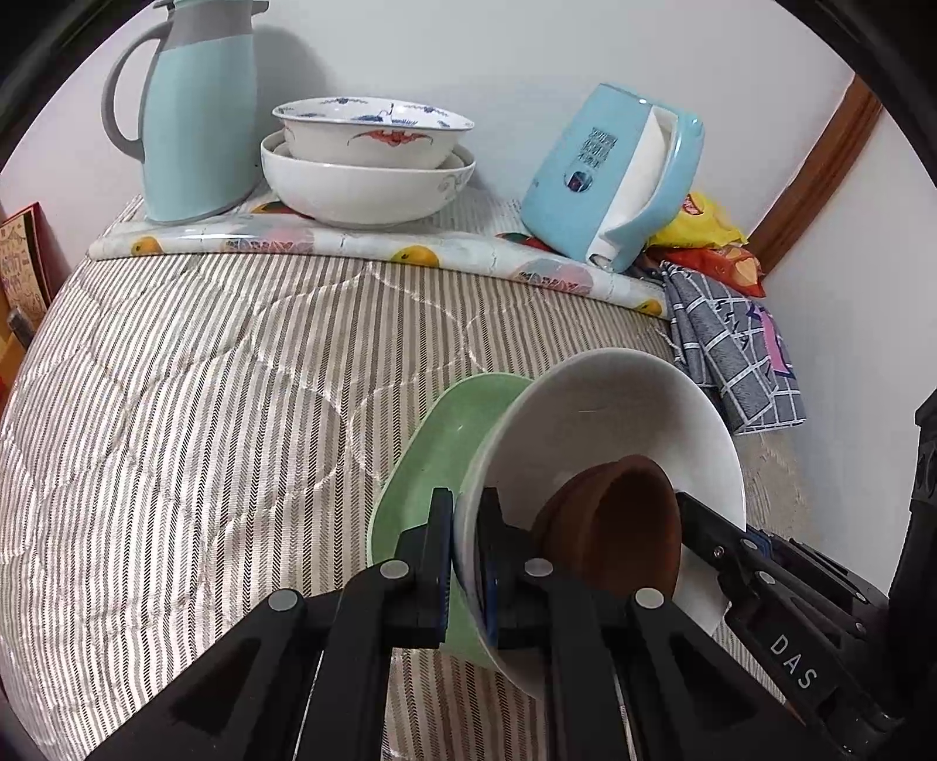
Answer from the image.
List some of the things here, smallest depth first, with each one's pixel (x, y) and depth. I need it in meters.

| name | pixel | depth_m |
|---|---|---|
| brown cup | [616, 525] | 0.127 |
| green plate | [440, 453] | 0.171 |
| light blue electric kettle | [625, 165] | 0.250 |
| gray checkered bag | [724, 340] | 0.281 |
| red snack bag | [735, 267] | 0.342 |
| yellow snack bag | [700, 222] | 0.355 |

